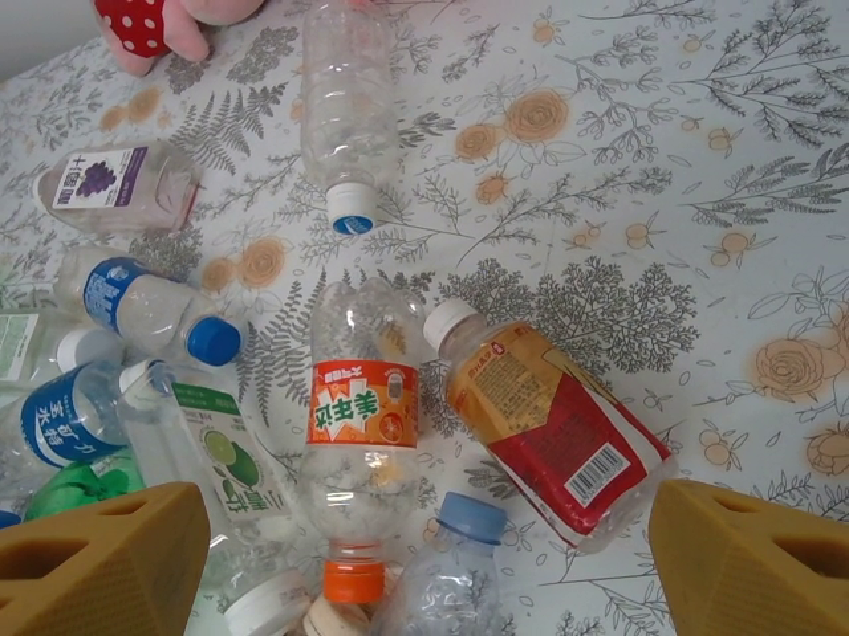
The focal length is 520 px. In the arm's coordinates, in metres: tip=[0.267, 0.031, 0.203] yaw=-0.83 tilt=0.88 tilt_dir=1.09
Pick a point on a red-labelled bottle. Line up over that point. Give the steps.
Red-labelled bottle: at (551, 418)
Where the gripper would land: (553, 506)
Gap right in the image ≈ 0.002 m
Gap up in the image ≈ 0.035 m
Image right, in the arm's axes = (cos(yaw), sin(yaw)) = (cos(-0.83), sin(-0.83)) = (0.675, -0.738)
Image up, in the arm's axes = (-sin(yaw), cos(yaw)) = (0.738, 0.675)
Move = gap right × image right + gap up × image up = 0.002 × (0.675, -0.738) + 0.035 × (0.738, 0.675) = (0.027, 0.022) m
Goal = tip + move = (0.267, 0.031) + (0.027, 0.022) = (0.294, 0.053) m
Distance to move = √(0.027² + 0.022²) = 0.035 m
Lined up before moving (within 0.02 m)? 0.035 ≥ 0.02, so no
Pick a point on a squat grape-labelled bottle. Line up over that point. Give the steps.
Squat grape-labelled bottle: at (113, 186)
Where the gripper would land: (553, 506)
Gap right in the image ≈ -0.323 m
Gap up in the image ≈ 0.237 m
Image right, in the arm's axes = (cos(yaw), sin(yaw)) = (cos(-0.83), sin(-0.83)) = (0.675, -0.738)
Image up, in the arm's axes = (-sin(yaw), cos(yaw)) = (0.738, 0.675)
Move = gap right × image right + gap up × image up = -0.323 × (0.675, -0.738) + 0.237 × (0.738, 0.675) = (-0.043, 0.398) m
Goal = tip + move = (0.267, 0.031) + (-0.043, 0.398) = (0.224, 0.429) m
Distance to move = √((-0.043)² + 0.398²) = 0.400 m
Lined up before moving (within 0.02 m)? 0.400 ≥ 0.02, so no
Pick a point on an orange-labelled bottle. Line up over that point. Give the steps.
Orange-labelled bottle: at (361, 437)
Where the gripper would land: (553, 506)
Gap right in the image ≈ -0.087 m
Gap up in the image ≈ 0.031 m
Image right, in the arm's axes = (cos(yaw), sin(yaw)) = (cos(-0.83), sin(-0.83)) = (0.675, -0.738)
Image up, in the arm's axes = (-sin(yaw), cos(yaw)) = (0.738, 0.675)
Move = gap right × image right + gap up × image up = -0.087 × (0.675, -0.738) + 0.031 × (0.738, 0.675) = (-0.036, 0.085) m
Goal = tip + move = (0.267, 0.031) + (-0.036, 0.085) = (0.231, 0.116) m
Distance to move = √((-0.036)² + 0.085²) = 0.092 m
Lined up before moving (within 0.02 m)? 0.092 ≥ 0.02, so no
